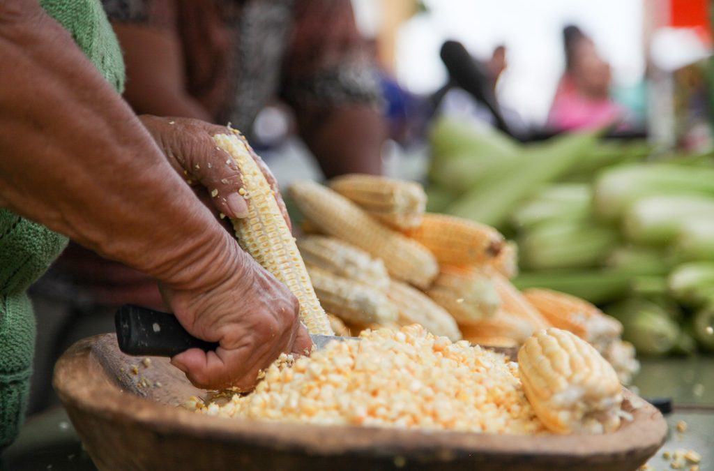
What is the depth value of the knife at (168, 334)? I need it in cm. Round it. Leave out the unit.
86
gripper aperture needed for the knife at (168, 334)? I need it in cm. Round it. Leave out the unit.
3
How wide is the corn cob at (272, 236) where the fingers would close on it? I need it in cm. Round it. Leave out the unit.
4
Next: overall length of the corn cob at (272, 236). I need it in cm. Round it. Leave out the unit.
19
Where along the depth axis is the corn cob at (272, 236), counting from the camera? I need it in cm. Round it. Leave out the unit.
100
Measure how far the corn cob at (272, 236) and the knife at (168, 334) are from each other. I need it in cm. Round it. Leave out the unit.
17
